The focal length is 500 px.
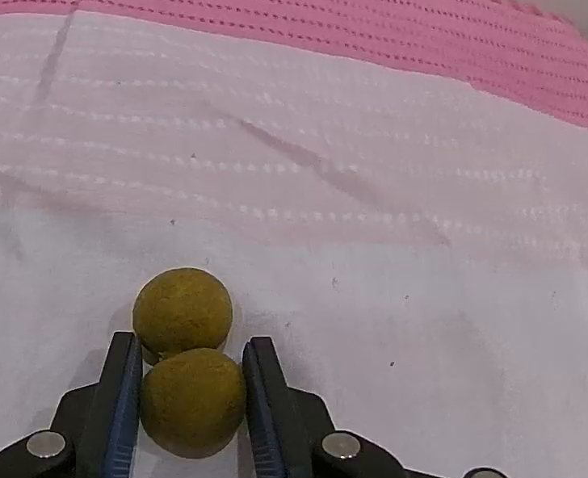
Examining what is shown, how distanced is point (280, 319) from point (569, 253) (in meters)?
0.153

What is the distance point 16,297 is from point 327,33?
22.0cm

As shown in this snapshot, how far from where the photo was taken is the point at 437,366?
0.154 meters

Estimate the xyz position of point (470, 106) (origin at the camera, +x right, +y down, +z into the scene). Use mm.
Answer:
(103, -73, 266)

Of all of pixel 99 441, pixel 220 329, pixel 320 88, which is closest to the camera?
pixel 99 441

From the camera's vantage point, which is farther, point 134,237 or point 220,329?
point 134,237

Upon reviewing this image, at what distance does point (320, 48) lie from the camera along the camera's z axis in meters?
0.254

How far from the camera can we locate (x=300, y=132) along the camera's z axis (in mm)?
202

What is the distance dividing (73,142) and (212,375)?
103 mm

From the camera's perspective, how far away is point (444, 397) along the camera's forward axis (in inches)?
5.84

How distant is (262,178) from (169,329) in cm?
7.9

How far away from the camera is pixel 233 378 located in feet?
0.352

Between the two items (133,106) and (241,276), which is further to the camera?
(133,106)

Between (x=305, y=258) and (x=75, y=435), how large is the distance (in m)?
0.100

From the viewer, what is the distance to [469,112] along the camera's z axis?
0.854 ft

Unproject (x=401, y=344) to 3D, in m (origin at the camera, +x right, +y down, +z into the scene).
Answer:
(0.035, 0.033, 0.155)

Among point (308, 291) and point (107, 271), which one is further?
point (308, 291)

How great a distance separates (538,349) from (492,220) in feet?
0.201

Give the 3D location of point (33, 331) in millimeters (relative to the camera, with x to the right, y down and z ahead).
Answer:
(-68, 25, 117)

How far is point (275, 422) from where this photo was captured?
3.44 inches

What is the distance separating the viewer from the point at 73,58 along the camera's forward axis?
190mm

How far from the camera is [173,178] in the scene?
6.51 inches

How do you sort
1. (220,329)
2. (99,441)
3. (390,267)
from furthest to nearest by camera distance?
(390,267), (220,329), (99,441)
